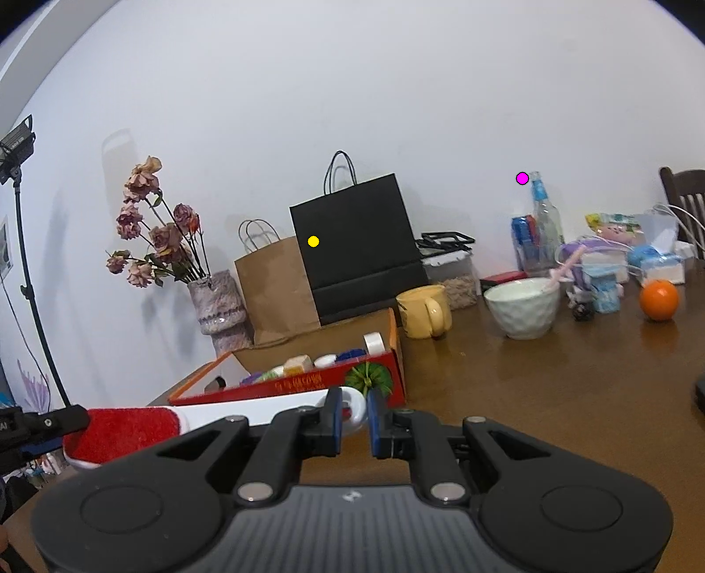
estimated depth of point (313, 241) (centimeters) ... 71.9
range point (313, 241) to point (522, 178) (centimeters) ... 54.5
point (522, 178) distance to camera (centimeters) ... 69.7
